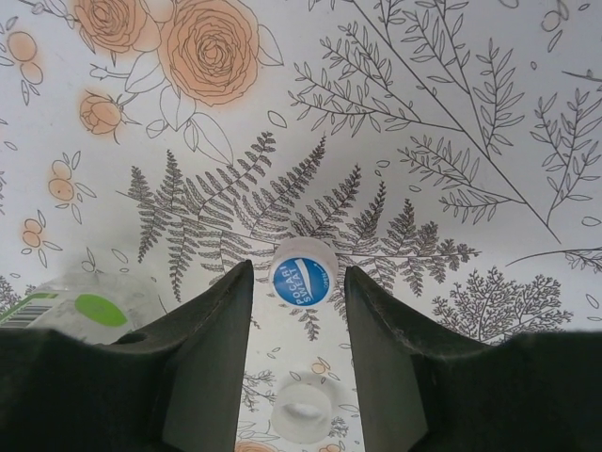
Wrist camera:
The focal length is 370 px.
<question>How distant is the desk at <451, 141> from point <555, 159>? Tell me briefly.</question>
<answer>~40 millimetres</answer>
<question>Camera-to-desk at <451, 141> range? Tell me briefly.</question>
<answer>Its depth is about 143 millimetres.</answer>
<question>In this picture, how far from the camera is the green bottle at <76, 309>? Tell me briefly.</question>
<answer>About 156 millimetres from the camera.</answer>
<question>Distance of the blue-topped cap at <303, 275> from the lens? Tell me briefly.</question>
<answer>150 millimetres from the camera.</answer>
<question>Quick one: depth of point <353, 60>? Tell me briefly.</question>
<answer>Its depth is about 137 millimetres.</answer>
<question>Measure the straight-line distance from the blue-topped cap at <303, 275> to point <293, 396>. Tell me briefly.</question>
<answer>It comes to 94 millimetres.</answer>
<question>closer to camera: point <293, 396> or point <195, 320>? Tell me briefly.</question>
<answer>It's point <195, 320>.</answer>
